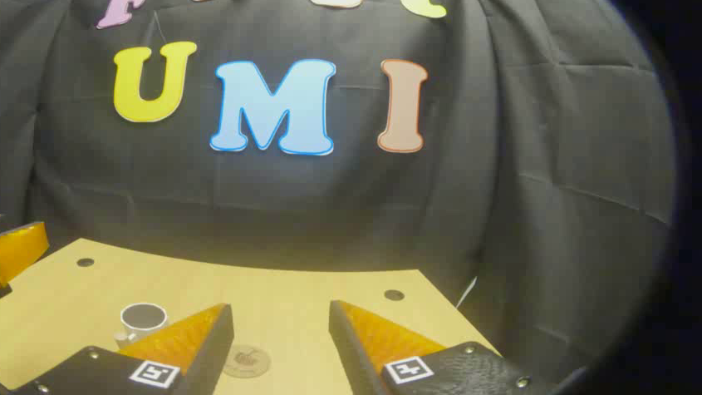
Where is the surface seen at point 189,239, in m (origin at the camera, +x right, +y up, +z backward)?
(-0.484, -0.156, -0.695)

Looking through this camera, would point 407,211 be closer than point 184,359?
No

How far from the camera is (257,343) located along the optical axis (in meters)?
0.42

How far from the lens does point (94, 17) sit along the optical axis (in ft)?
1.34

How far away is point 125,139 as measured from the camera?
0.59 m

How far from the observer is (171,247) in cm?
68.4

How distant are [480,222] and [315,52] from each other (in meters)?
0.80

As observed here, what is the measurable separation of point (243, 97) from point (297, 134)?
20.4cm

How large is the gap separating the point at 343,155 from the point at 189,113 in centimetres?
48.1

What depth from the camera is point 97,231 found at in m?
0.59

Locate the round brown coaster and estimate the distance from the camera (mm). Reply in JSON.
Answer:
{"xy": [247, 360], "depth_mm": 363}

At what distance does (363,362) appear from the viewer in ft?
0.28

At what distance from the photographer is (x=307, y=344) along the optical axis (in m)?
0.44

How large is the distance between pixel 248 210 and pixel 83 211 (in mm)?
623

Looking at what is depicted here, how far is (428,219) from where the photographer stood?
32.00 inches

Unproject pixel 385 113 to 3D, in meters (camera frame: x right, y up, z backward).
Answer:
(0.109, 0.271, -0.742)

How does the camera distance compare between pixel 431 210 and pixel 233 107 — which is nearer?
pixel 233 107
